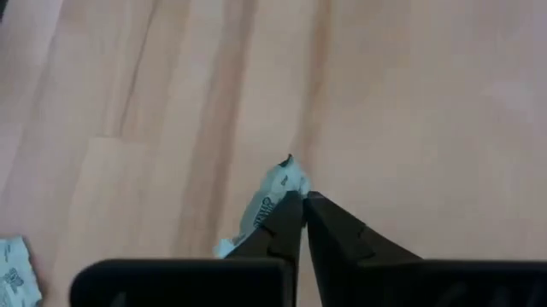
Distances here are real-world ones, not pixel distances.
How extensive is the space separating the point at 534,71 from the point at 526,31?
0.024 meters

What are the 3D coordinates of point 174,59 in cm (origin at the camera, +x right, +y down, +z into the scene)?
(-6.2, -6.0, 17.3)

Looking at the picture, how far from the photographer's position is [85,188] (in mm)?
162

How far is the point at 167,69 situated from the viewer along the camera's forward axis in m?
0.172

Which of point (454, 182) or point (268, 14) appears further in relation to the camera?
point (268, 14)

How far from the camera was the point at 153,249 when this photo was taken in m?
0.152

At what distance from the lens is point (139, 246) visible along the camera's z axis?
15.3cm

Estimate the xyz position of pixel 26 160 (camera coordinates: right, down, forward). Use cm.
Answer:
(-15.3, 0.4, 16.9)

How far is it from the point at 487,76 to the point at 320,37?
0.097 m

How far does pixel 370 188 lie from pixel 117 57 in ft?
0.574

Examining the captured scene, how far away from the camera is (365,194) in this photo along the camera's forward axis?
5.83 inches

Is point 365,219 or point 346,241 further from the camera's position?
point 365,219

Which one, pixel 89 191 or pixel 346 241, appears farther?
pixel 89 191

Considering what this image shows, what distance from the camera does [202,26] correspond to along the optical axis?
0.176m

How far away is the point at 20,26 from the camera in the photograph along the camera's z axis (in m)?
0.188

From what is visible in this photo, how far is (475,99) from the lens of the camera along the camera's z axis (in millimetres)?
153

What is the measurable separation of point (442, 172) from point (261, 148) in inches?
3.88

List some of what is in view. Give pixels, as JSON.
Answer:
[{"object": "sachet", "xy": [273, 189]}]
